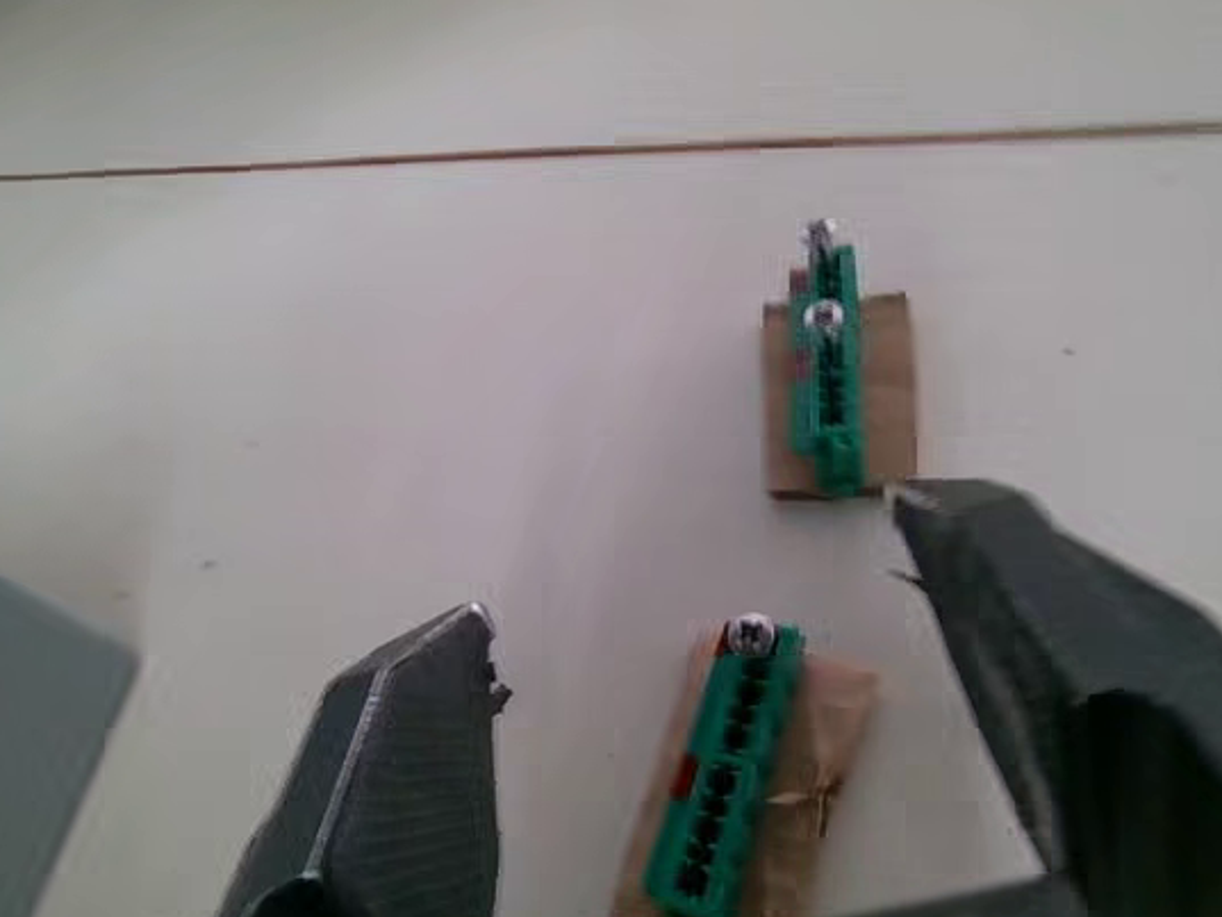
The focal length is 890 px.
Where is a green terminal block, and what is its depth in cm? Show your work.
Position in the image: (717, 790)
Edges: (678, 768), (766, 792)
Span in pixels = √((766 - 678)² + (792 - 768)²) = 91 px
True span ≈ 1.2 cm
Depth = focal length · true span / span in pixels = 890 · 1.2 / 91 = 11.7 cm
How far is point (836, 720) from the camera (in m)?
0.126
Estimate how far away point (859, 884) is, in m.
0.120
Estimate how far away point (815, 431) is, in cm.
14.1
